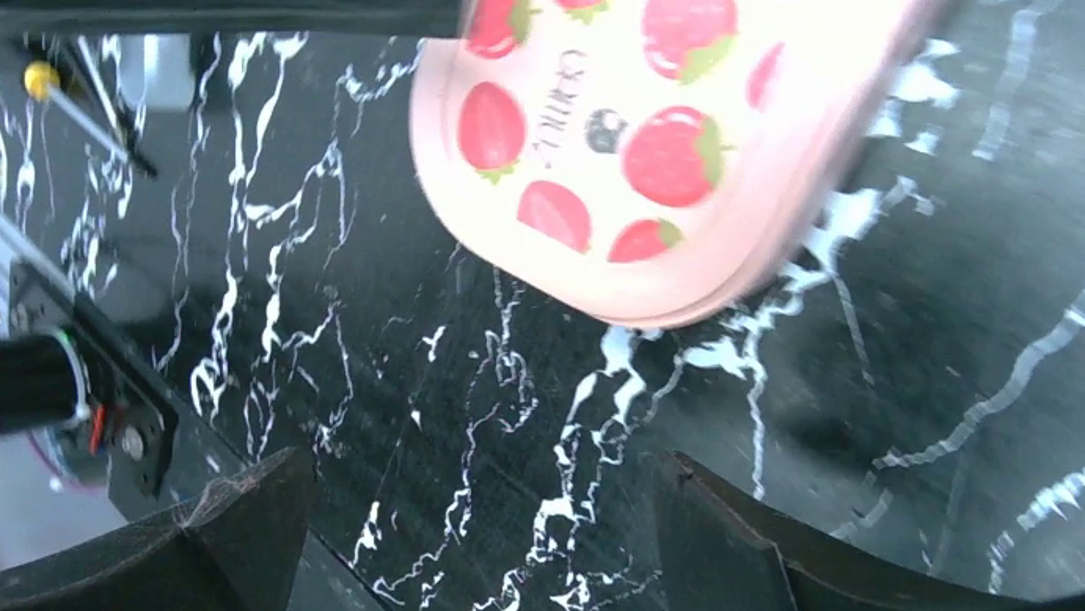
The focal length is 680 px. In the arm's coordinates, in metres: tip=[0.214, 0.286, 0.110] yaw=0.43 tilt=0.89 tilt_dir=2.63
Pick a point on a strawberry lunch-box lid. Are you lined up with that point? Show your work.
Strawberry lunch-box lid: at (638, 129)
Spot straight below the gripper: (652, 392)
Gap right in the image ≈ 0.017 m (as if seen from straight overhead; perspective puts the point's pixel left of the landing spot)
Gap up in the image ≈ 0.073 m
Image right, in the arm's axes = (cos(yaw), sin(yaw)) = (cos(0.43), sin(0.43)) = (0.909, 0.417)
Image up, in the arm's axes = (-sin(yaw), cos(yaw)) = (-0.417, 0.909)
Move = gap right × image right + gap up × image up = 0.017 × (0.909, 0.417) + 0.073 × (-0.417, 0.909) = (-0.015, 0.073) m
Target = tip + move = (0.214, 0.286) + (-0.015, 0.073) = (0.199, 0.359) m
Distance to move = √((-0.015)² + 0.073²) = 0.075 m
Lined up (within 0.02 m)? 0.075 ≥ 0.02, so no
